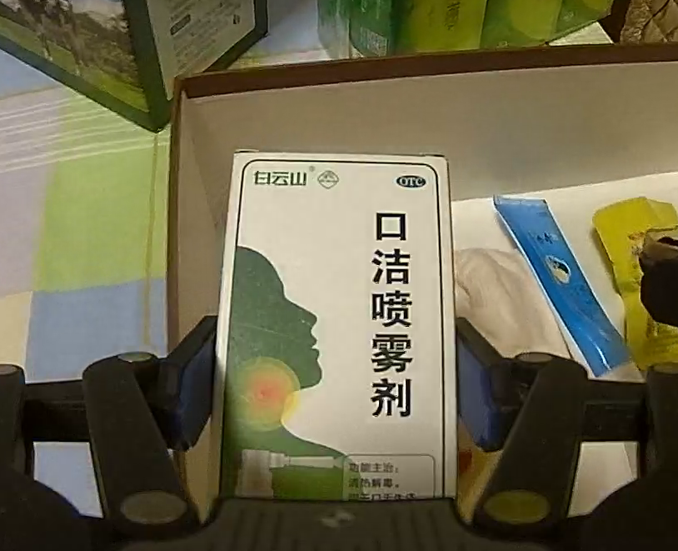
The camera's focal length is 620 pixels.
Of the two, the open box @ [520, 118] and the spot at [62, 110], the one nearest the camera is the open box @ [520, 118].
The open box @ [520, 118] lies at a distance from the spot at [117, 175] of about 0.24 meters.
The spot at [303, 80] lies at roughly 0.26 meters from the camera.
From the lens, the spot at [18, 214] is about 0.35 meters away.
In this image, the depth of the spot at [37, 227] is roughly 0.35 meters.
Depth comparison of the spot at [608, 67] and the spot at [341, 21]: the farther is the spot at [341, 21].
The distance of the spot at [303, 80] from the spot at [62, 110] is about 0.23 meters.
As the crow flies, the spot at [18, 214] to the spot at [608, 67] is 0.35 meters.
